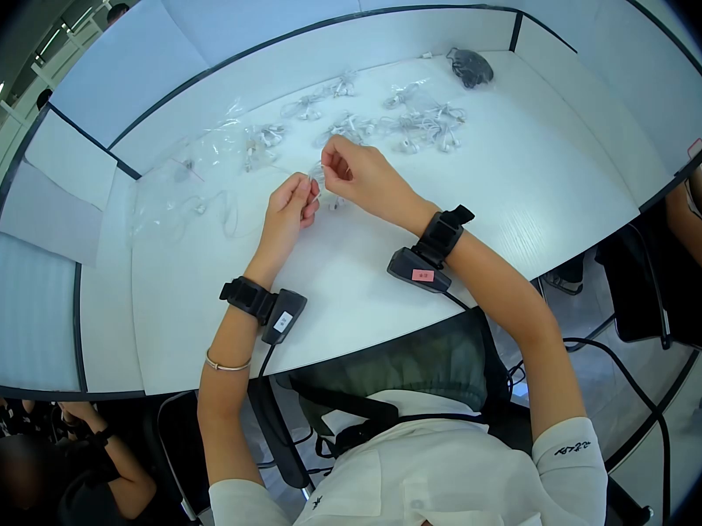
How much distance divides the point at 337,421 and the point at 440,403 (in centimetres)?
16.5

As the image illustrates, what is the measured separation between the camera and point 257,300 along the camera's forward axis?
289mm

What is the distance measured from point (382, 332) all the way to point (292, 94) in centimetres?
44.7

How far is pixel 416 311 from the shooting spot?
0.32 meters

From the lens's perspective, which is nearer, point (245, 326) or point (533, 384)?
point (533, 384)

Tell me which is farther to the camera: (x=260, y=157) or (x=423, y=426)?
(x=260, y=157)

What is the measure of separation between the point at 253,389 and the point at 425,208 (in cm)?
36.5

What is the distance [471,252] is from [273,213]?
22.3cm

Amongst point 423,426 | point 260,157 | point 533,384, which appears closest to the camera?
point 533,384

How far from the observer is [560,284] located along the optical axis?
723mm

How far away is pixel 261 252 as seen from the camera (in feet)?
0.97

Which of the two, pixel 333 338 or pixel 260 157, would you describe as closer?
pixel 333 338

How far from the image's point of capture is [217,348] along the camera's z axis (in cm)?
27.6

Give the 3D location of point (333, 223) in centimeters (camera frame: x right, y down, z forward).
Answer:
(-2.3, -5.1, 35.1)

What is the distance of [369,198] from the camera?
0.925 ft

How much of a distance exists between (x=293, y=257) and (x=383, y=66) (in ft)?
1.36

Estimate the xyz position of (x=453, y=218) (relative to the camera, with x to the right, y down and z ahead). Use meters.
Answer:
(0.107, -0.046, 0.264)

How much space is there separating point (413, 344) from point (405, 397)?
91mm

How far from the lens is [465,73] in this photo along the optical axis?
37.7 centimetres

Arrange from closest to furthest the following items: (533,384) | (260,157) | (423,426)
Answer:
1. (533,384)
2. (423,426)
3. (260,157)

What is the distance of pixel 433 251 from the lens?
27.8 cm

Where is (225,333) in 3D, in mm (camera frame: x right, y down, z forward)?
(-147, 82, 284)

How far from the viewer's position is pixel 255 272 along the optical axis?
29.2cm
